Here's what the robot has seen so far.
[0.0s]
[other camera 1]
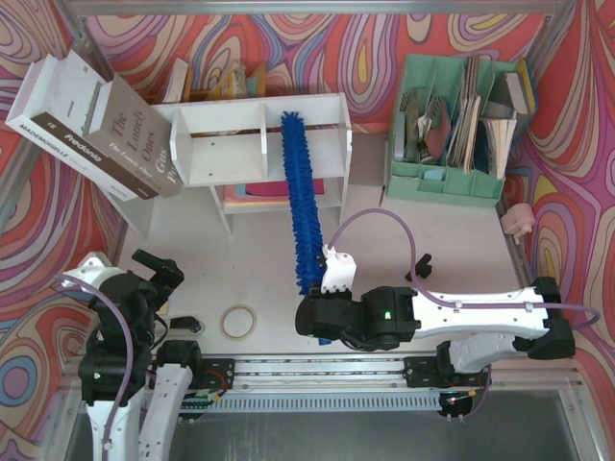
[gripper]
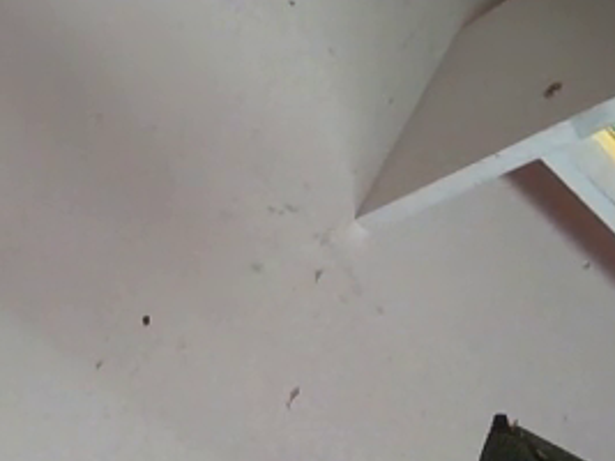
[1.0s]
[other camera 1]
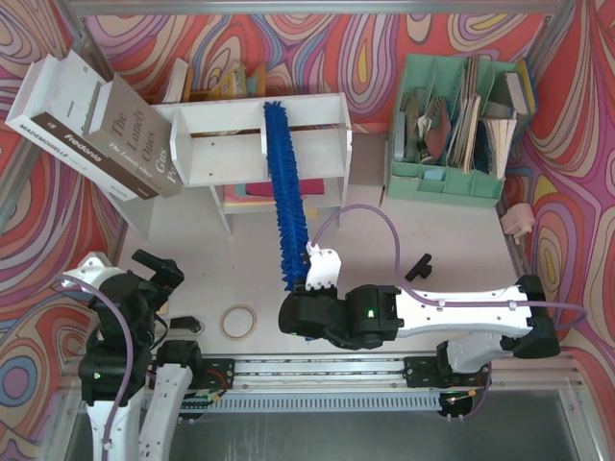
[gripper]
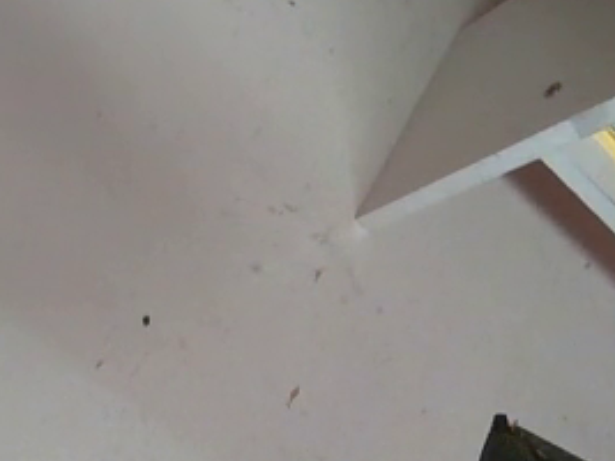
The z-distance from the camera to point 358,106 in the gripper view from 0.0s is 49.6 cm.
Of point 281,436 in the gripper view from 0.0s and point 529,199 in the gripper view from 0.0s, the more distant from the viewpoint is point 529,199 in the gripper view from 0.0s.
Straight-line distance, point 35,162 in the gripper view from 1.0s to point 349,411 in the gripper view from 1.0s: 18.9 cm.
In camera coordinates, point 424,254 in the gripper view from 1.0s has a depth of 49.4 cm.
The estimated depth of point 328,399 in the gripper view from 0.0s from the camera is 43.6 cm.
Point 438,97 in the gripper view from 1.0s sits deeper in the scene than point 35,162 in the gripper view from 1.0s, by 11.3 cm.
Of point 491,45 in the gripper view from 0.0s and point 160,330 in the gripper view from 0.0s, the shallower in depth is point 160,330 in the gripper view from 0.0s.
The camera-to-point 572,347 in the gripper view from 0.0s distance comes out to 53.6 cm.
